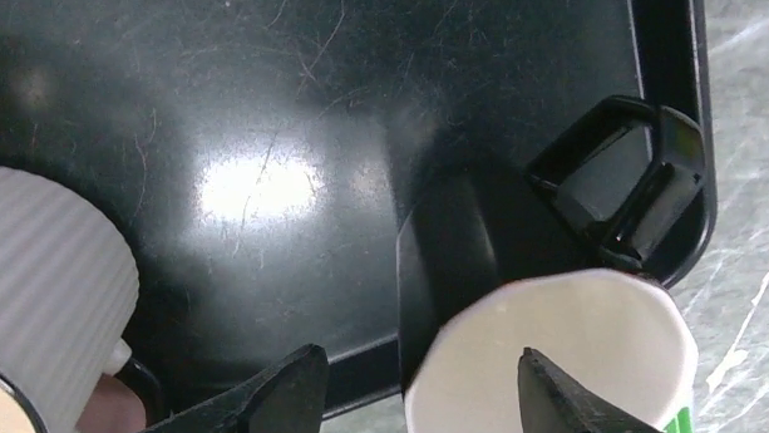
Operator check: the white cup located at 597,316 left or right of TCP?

It's right for the white cup located at 597,316.

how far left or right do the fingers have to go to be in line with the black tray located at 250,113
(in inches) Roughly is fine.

3 in to the left.

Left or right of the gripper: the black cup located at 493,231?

The answer is right.

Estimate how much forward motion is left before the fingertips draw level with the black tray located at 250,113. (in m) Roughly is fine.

It's 0.10 m.

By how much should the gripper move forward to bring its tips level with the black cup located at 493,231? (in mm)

Still 31 mm.

